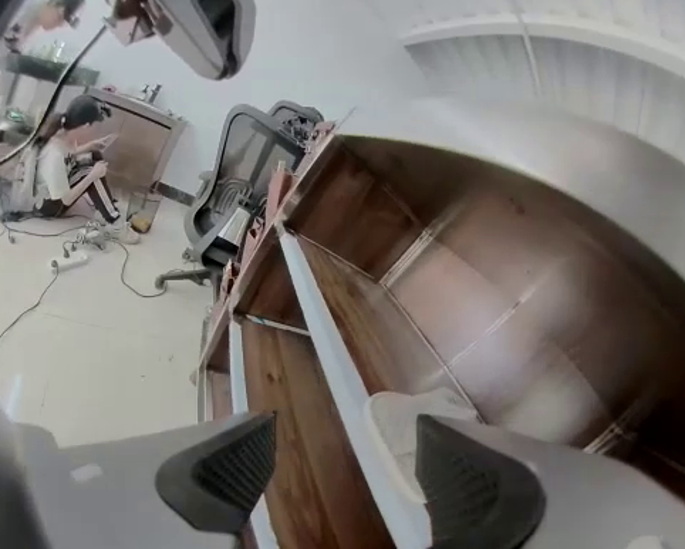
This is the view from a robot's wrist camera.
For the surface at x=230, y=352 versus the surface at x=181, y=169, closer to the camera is the surface at x=230, y=352.
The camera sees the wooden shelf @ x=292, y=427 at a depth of 39.1 cm.
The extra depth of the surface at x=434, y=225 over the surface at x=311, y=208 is 16.6 cm.
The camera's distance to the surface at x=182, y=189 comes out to 180.3 cm.
